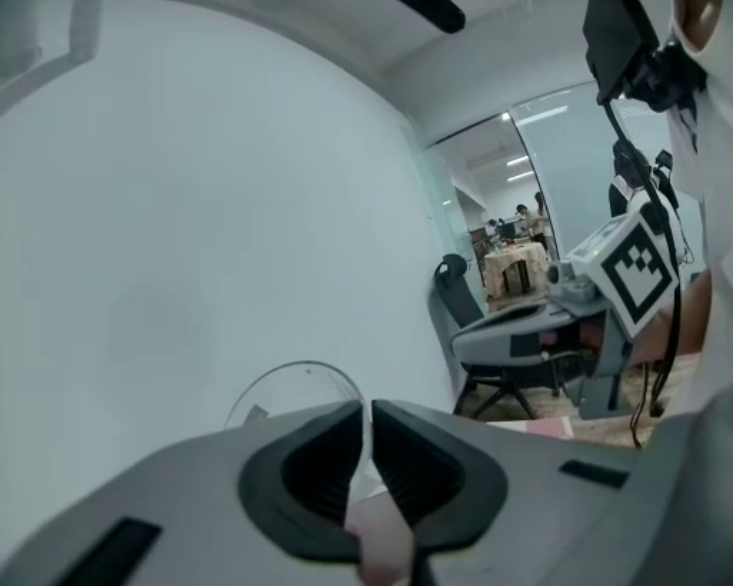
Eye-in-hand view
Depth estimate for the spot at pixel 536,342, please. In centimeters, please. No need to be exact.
roughly 14 cm
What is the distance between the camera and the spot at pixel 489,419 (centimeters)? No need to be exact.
roughly 122 cm
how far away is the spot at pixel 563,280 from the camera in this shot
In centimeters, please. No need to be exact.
roughly 15 cm
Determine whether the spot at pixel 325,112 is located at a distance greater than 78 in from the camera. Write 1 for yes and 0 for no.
0
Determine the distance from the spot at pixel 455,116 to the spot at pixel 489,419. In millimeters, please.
roughly 2847 mm
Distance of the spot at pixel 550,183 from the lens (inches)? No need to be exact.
roughly 81 in
